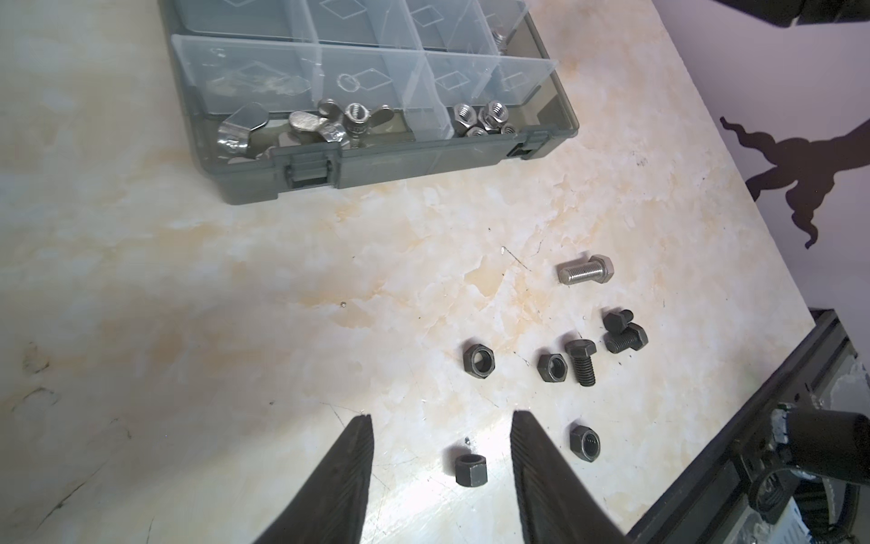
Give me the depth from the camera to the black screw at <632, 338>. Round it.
28 cm
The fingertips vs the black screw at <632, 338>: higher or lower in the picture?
Lower
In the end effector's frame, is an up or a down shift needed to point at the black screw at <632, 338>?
Down
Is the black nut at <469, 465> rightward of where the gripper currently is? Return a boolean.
True
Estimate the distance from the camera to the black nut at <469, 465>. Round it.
19 cm
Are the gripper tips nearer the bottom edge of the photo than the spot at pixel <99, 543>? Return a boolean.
False
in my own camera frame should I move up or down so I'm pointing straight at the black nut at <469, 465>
Down
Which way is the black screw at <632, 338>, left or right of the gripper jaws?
Right
